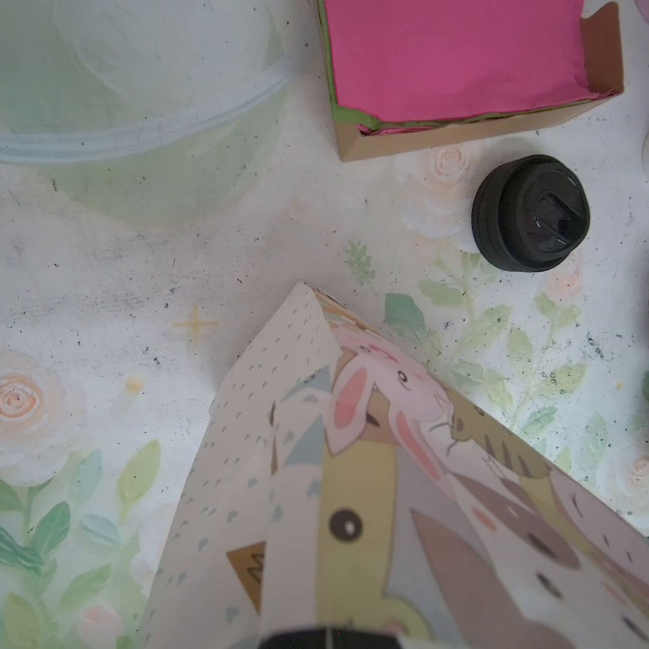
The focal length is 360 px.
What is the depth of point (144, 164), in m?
0.27
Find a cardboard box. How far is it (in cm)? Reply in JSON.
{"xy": [601, 28], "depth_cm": 27.3}
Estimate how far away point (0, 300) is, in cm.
25.7
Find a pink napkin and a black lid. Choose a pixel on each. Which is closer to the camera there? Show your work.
Pink napkin: pixel (428, 59), depth ≈ 25.3 cm
Black lid: pixel (529, 204), depth ≈ 28.8 cm
Comparison: 25.3 < 28.8
Closer: pink napkin
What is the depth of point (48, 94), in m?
0.25
